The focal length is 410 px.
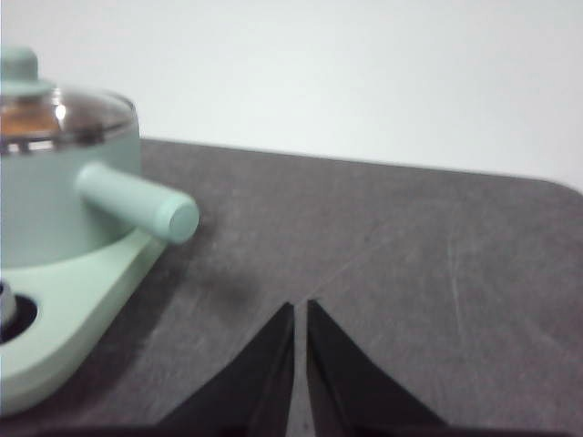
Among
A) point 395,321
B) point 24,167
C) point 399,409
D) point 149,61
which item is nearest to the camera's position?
point 399,409

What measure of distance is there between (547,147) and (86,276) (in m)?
0.72

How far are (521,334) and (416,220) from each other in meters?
0.21

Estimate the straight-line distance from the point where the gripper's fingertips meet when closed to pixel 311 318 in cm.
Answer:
1.5

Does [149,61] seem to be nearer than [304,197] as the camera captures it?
No

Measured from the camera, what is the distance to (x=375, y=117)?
2.311 feet

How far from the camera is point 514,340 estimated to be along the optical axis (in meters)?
0.34

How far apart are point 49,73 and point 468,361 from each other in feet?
2.55

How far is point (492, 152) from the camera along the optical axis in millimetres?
712

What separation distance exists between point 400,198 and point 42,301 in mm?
465

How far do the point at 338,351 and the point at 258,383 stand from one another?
2.0 cm

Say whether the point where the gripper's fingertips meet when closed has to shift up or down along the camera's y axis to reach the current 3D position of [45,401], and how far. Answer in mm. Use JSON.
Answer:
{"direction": "down", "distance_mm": 84}

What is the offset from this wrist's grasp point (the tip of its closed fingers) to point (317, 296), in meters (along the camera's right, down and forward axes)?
(0.016, 0.042, 0.249)

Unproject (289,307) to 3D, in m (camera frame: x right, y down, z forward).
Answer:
(-0.003, 0.025, 0.115)

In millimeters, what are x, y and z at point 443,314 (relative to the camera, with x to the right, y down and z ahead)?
(128, 87, 365)

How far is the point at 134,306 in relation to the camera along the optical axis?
0.34 m

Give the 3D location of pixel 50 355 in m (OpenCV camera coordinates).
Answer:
(-0.131, 0.073, 0.218)

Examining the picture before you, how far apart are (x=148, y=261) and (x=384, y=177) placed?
437mm

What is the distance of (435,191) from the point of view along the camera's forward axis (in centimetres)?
63.1

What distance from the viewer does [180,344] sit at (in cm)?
30.6

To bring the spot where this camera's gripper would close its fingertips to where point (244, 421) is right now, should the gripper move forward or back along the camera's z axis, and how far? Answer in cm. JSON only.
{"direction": "back", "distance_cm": 5.6}

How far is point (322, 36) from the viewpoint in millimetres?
655

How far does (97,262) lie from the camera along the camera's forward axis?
0.29m

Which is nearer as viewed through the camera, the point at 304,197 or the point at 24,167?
the point at 24,167

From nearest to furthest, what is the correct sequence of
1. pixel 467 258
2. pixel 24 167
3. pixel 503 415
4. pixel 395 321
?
pixel 24 167
pixel 503 415
pixel 395 321
pixel 467 258

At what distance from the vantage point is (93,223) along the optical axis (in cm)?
29.3

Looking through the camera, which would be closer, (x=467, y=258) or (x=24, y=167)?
(x=24, y=167)
